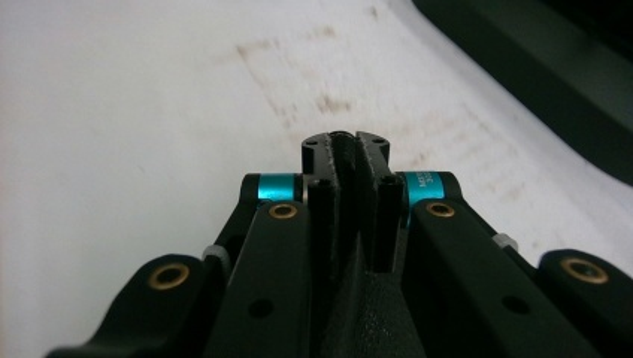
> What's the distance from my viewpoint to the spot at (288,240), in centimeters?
6.8
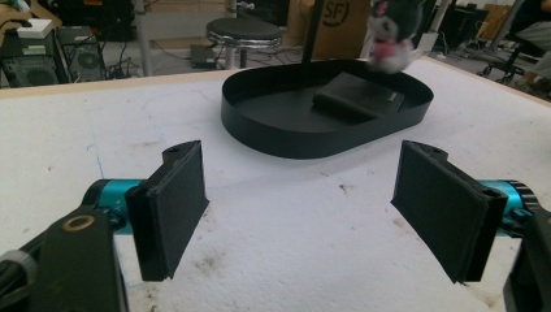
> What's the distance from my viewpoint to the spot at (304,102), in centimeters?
36.5
